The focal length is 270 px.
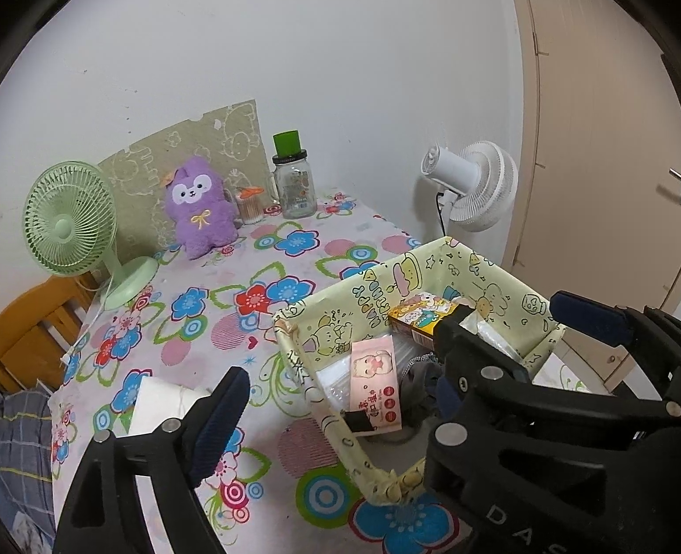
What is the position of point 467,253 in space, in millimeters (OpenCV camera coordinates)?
(124, -24, 245)

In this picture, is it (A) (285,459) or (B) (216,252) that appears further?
(B) (216,252)

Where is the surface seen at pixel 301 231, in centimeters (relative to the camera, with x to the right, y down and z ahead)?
(-7.7, -9.0, 52.8)

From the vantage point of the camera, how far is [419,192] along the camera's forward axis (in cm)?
86.5

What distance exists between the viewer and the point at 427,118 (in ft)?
2.367

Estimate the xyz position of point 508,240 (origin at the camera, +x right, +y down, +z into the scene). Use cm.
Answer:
(84.8, -20.0, 117.6)

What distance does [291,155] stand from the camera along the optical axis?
1.657 ft

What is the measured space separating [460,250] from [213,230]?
460 mm

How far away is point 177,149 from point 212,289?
370 millimetres

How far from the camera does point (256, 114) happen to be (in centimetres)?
54.1

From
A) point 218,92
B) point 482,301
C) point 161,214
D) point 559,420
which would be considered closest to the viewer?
point 559,420

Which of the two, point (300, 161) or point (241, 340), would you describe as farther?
point (300, 161)

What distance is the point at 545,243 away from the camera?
38.10 inches

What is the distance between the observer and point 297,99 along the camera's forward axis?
56.1cm

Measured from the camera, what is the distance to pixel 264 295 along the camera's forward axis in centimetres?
38.6

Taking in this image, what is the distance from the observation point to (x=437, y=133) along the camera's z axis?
76.7cm

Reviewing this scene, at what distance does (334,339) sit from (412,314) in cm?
7.5

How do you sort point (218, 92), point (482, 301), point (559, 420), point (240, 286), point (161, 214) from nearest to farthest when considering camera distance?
1. point (559, 420)
2. point (482, 301)
3. point (240, 286)
4. point (218, 92)
5. point (161, 214)

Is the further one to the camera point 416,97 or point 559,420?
point 416,97

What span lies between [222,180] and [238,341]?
0.448 meters

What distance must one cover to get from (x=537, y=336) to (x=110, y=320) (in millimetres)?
670

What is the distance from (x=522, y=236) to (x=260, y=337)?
4.180 feet

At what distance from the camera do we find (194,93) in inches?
17.51
